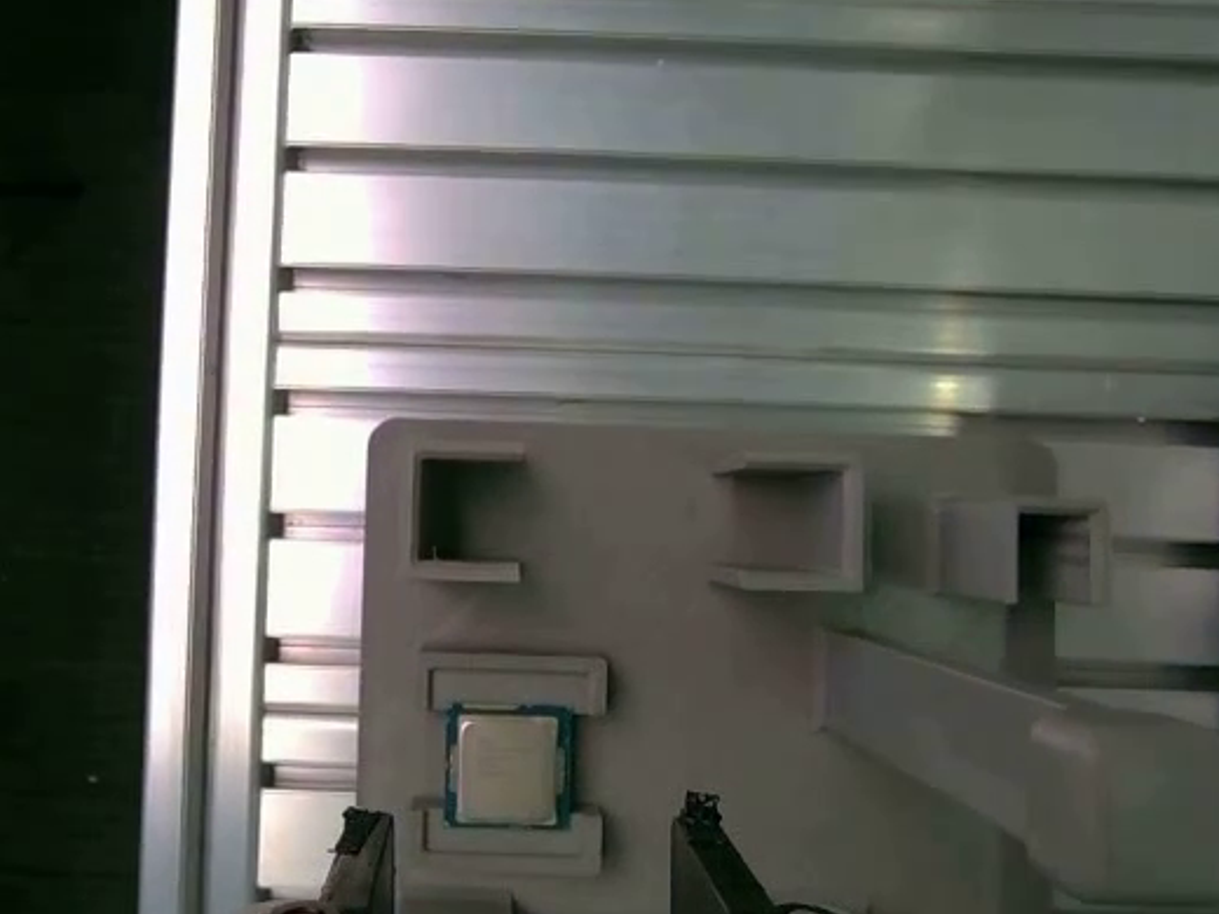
Side to side, the width of the small square silver-topped cpu is about 1.4 inches.
The small square silver-topped cpu lies at roughly 10.8 inches from the camera.
